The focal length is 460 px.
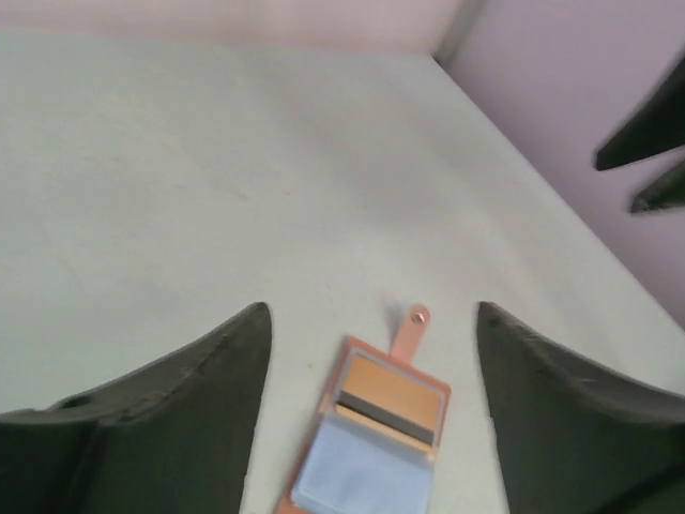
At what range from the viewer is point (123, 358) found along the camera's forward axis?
0.336 metres

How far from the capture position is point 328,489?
31.7cm

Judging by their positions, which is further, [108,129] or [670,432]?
[108,129]

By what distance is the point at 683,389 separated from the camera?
530mm

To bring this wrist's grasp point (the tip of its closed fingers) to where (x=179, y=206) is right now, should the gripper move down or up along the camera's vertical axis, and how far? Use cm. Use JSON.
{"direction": "up", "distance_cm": 6.5}

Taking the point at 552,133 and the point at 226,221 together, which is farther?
the point at 552,133

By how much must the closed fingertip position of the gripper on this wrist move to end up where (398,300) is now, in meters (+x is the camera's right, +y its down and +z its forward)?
(0.047, 0.025, 0.309)

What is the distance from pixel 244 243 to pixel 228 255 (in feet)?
0.069

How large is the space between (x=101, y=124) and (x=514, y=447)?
48.4 cm

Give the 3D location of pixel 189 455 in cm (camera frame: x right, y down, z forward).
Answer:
(-2.8, 3.6, 8.6)

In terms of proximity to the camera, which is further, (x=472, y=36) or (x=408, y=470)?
(x=472, y=36)

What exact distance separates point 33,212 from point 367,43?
57.7 cm

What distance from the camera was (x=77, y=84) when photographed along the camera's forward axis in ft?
1.595

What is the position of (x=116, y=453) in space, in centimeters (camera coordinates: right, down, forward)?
(-3.0, 2.6, 6.3)

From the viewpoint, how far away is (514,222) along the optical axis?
2.033ft

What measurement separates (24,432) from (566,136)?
0.837 meters

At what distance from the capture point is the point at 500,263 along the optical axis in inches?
21.68

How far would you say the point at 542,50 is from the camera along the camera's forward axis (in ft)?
2.440

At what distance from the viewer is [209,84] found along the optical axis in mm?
562

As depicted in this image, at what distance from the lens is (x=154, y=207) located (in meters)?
0.426

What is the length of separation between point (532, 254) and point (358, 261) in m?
0.262

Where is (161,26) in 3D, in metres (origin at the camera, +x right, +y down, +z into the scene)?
(-0.219, -0.280, 0.574)

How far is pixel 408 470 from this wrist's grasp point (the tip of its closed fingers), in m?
0.245

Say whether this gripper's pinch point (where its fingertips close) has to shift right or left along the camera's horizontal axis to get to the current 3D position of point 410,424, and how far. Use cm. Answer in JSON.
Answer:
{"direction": "right", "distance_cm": 4.5}

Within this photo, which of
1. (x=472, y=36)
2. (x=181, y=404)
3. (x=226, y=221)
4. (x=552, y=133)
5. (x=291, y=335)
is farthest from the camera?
(x=472, y=36)

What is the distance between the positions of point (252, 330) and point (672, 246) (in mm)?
742

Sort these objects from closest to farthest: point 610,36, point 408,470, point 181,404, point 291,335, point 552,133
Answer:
point 181,404 < point 408,470 < point 291,335 < point 610,36 < point 552,133
